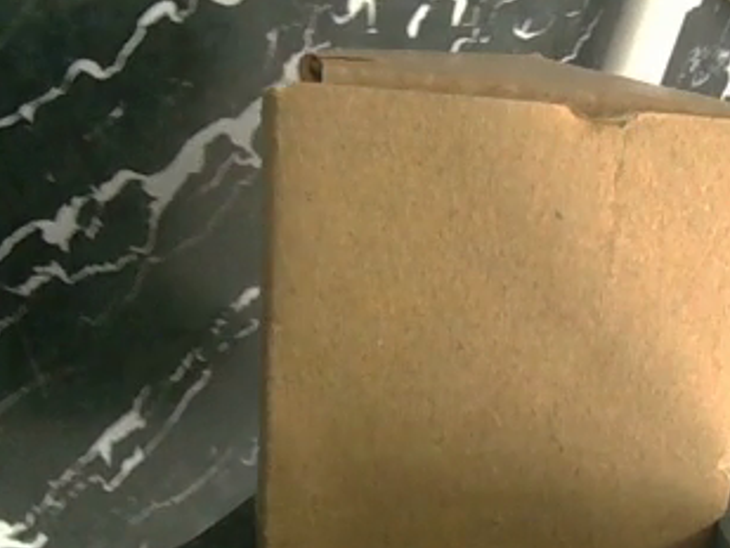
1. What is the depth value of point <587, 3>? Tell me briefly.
Looks like 40.7 centimeters.
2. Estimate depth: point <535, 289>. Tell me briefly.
Looks like 9.9 centimeters.
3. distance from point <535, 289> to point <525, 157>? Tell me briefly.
Approximately 1.3 centimeters.
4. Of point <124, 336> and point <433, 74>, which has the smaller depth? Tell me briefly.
Point <433, 74>.
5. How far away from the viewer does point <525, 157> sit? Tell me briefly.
Somewhere near 9.6 centimeters.
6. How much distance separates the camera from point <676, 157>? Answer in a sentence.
The camera is 9.6 centimeters from point <676, 157>.
